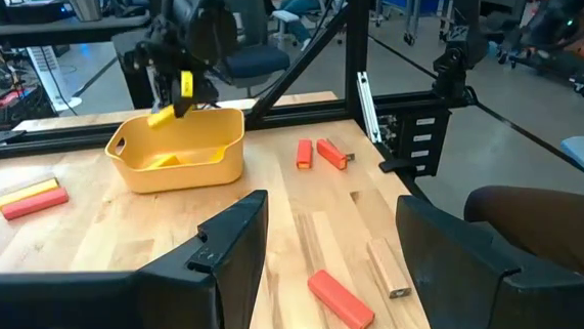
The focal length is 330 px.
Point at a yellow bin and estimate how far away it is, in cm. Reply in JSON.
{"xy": [185, 155], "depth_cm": 60.6}
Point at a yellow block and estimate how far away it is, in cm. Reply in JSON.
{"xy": [39, 188], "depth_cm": 51.5}
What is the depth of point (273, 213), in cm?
47.8
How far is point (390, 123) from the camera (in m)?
0.77
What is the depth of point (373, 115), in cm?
66.3
